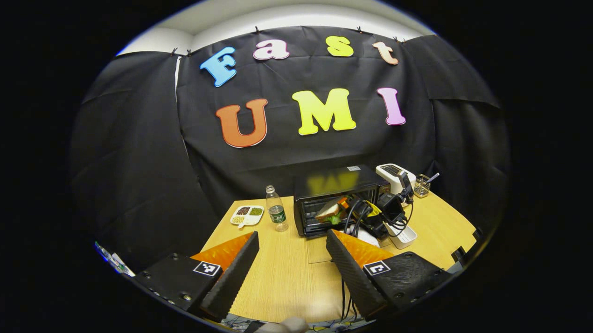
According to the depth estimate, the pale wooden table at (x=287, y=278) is 31 centimeters from the camera.
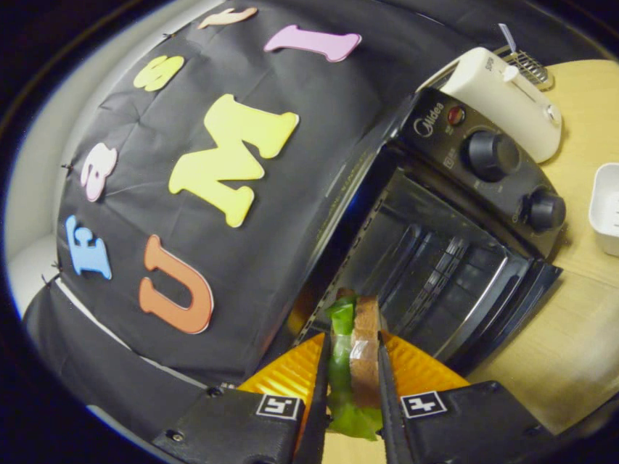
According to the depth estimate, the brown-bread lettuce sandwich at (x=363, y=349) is 11 centimeters from the camera.
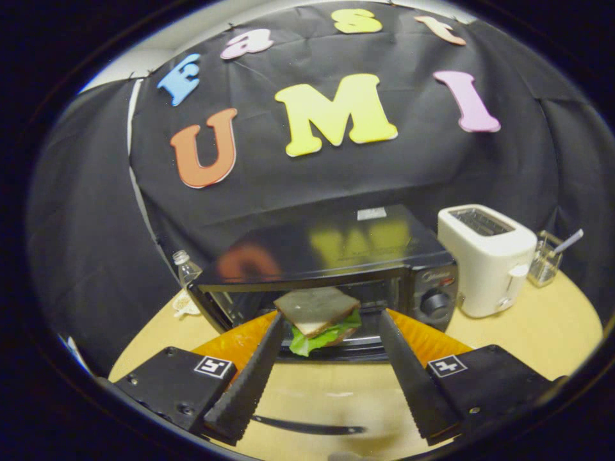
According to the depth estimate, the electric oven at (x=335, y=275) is 18 centimeters from the camera.
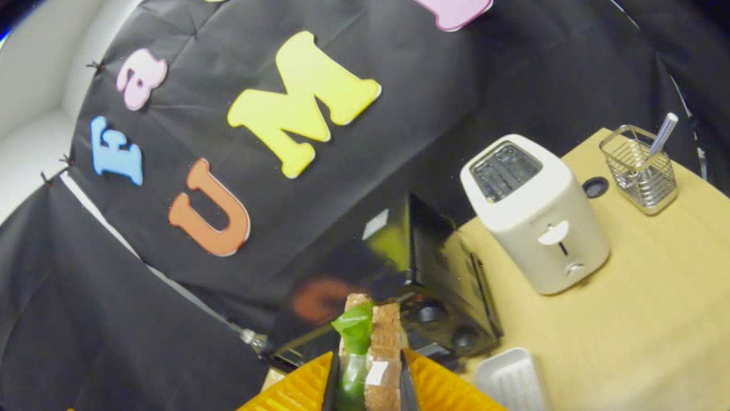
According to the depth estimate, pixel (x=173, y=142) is 76 centimeters from the camera.
